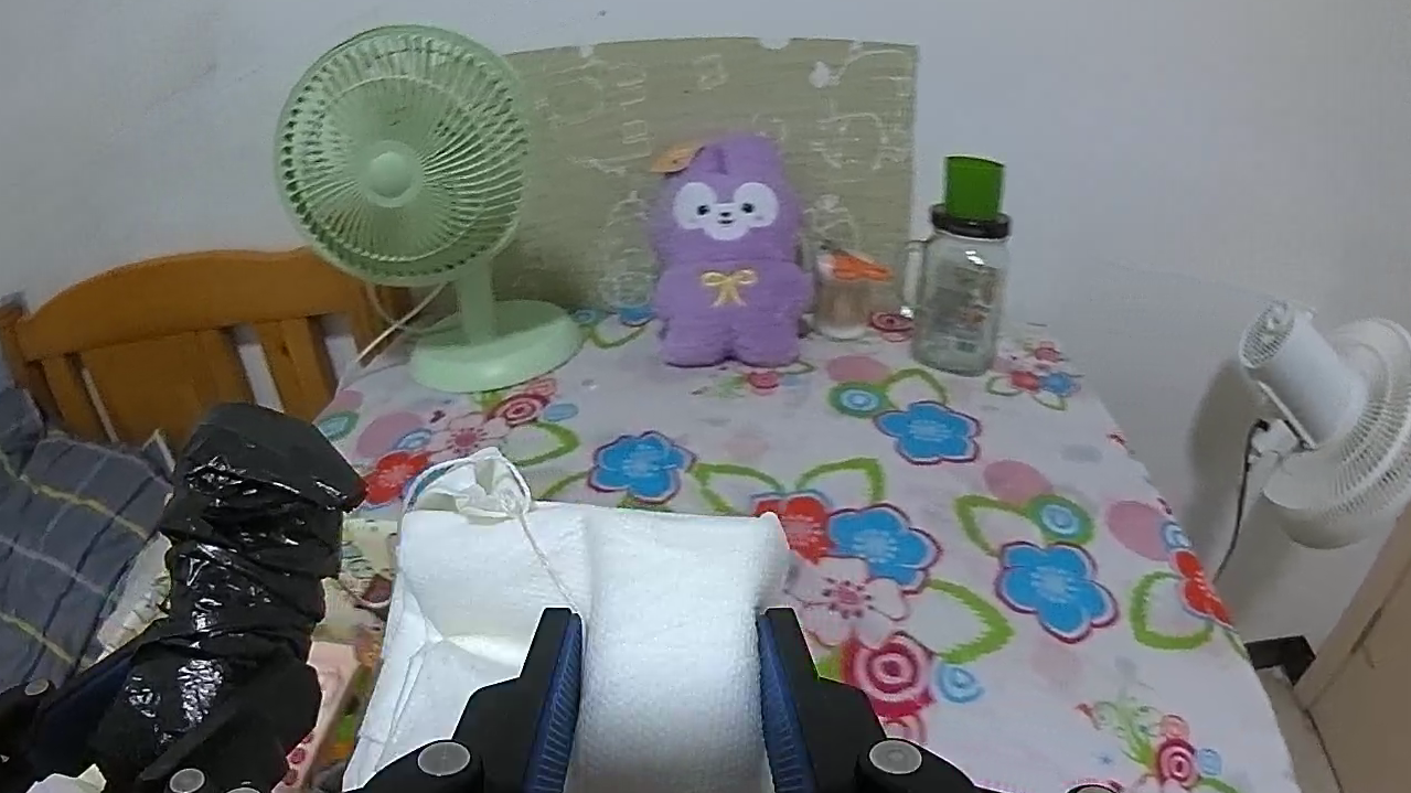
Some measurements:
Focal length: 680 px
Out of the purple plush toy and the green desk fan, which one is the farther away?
the purple plush toy
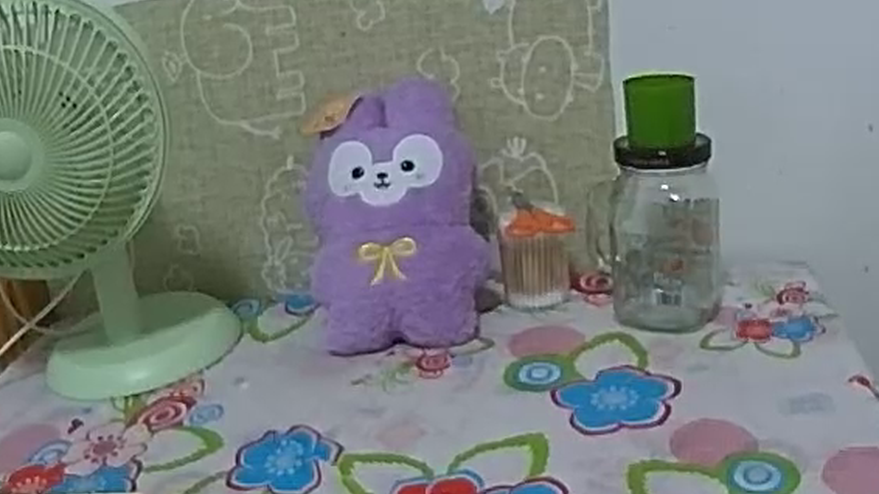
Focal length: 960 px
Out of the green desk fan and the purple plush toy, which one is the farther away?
the purple plush toy
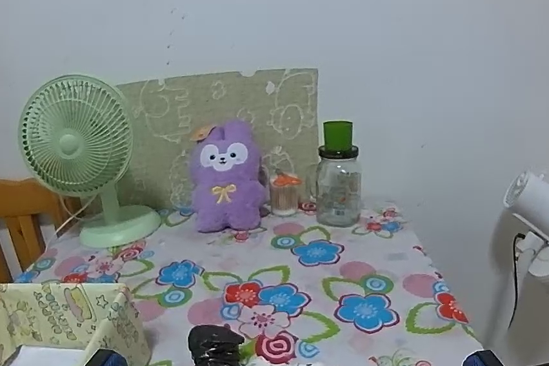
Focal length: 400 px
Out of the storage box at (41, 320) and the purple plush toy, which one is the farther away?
the purple plush toy
